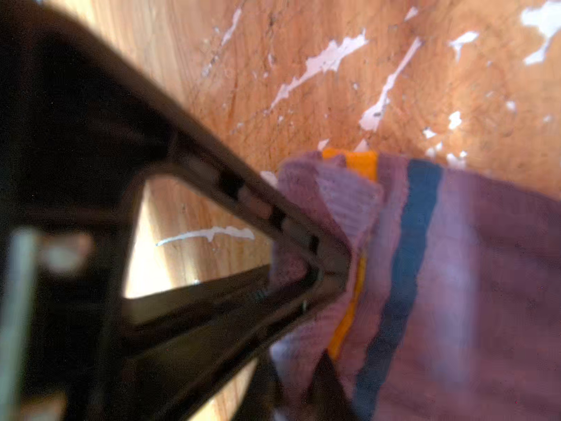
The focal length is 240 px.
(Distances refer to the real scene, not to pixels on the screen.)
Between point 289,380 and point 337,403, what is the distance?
0.01 meters

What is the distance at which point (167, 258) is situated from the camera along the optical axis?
117 mm

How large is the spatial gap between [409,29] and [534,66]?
0.04m

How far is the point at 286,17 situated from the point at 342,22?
0.02 metres

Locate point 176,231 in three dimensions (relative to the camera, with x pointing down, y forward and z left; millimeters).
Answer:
(9, 112, 48)

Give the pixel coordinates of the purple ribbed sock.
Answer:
(511, 291)

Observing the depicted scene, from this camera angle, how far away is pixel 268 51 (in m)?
0.08

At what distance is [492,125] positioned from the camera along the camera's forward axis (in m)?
0.07

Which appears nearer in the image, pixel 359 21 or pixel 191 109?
pixel 359 21

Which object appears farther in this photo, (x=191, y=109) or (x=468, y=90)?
(x=191, y=109)

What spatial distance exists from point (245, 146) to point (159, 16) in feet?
0.20

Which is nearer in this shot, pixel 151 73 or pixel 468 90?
pixel 468 90

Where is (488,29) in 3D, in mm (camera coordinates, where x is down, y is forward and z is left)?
(-49, 63, -60)

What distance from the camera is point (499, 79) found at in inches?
2.54

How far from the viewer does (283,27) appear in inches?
3.17

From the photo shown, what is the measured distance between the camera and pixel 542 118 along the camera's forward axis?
0.207ft

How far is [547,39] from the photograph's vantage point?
6.0 centimetres

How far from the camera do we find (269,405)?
6.1 centimetres
